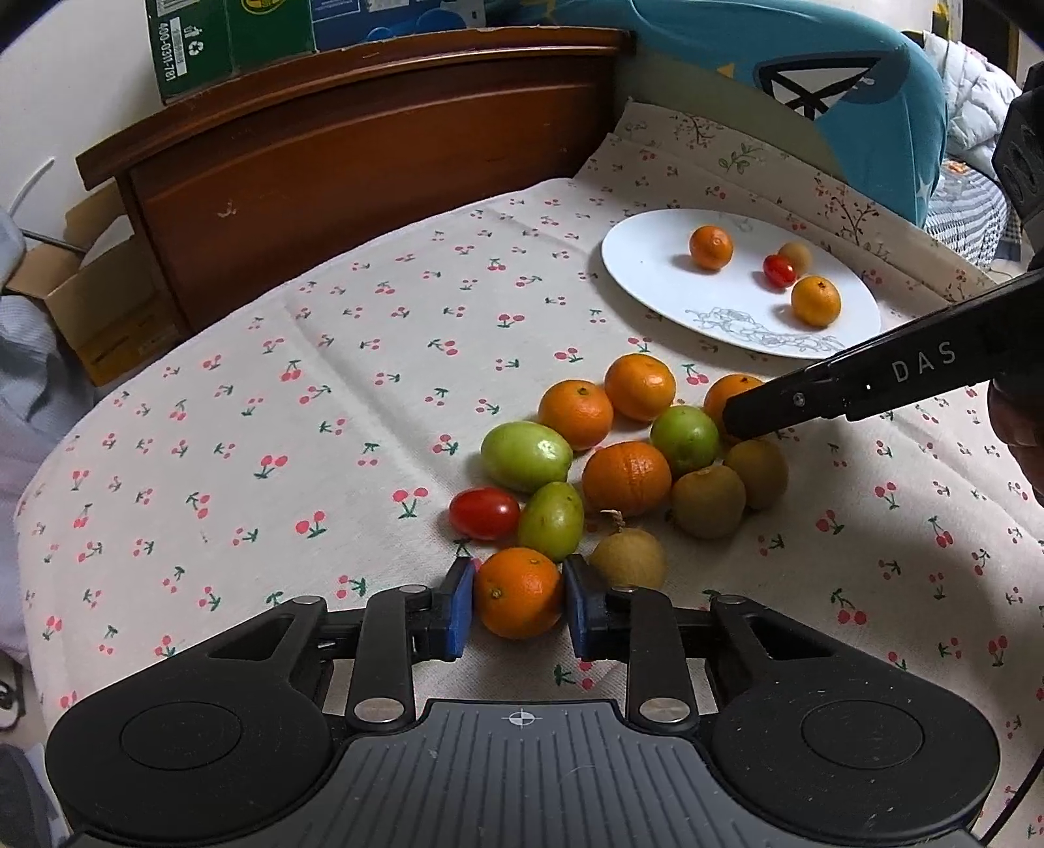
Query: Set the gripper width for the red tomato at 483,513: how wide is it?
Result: roughly 2.6 centimeters
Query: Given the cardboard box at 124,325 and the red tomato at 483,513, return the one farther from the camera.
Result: The more distant is the cardboard box.
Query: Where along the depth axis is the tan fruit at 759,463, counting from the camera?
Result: It's 17.3 centimeters away.
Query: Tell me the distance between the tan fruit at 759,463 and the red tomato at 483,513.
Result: Approximately 10.7 centimeters.
